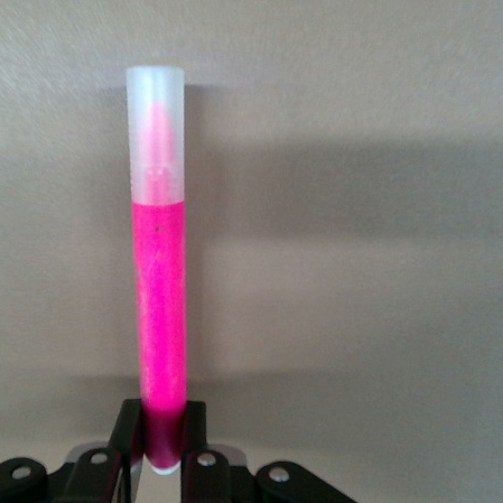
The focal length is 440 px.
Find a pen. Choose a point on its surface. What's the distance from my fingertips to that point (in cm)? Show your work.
Where the fingertips would meet: at (167, 428), depth ≈ 16.4 cm
Pen: at (154, 84), depth ≈ 11.0 cm
Ahead = object depth − fingertip depth = 11.0 − 16.4 = -5.4 cm
Right of the fingertips ≈ 0.0 cm
Down from the fingertips ≈ -10.7 cm
Total distance = √(ahead² + right² + down²) = √((-5.4)² + 0.0² + (-10.7)²) = 12.0 cm
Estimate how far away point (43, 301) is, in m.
0.161
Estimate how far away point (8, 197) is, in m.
0.149
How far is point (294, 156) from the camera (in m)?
0.138
